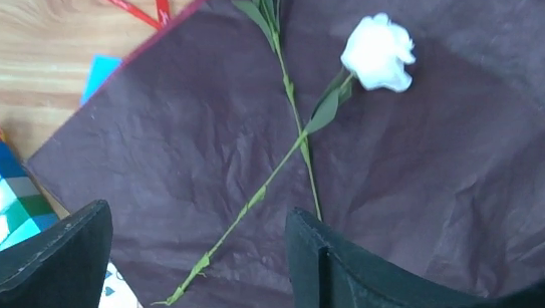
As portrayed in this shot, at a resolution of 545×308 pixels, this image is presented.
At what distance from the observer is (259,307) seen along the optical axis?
292 mm

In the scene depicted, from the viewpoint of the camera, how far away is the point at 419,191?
0.277 meters

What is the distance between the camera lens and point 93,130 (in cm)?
30.8

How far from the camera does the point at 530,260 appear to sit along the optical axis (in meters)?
0.268

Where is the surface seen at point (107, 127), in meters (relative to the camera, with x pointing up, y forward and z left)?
(0.020, 0.309, 0.123)

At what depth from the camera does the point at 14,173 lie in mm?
323

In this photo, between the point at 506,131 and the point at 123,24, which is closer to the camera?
the point at 506,131

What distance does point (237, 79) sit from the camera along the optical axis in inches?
12.55

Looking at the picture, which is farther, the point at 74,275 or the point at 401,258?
the point at 401,258

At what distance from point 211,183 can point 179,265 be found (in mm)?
64

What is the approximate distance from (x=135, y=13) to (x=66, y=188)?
0.154 meters

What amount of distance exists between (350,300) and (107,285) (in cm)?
29.4

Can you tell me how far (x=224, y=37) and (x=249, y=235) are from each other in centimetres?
14.7

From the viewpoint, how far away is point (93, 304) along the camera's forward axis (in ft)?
0.397

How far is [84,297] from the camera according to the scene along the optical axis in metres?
0.113

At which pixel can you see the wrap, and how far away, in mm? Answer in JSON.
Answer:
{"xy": [415, 182], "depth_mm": 279}

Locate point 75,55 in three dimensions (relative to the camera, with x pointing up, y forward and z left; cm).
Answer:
(8.6, 35.5, 17.1)

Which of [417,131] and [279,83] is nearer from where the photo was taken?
[417,131]
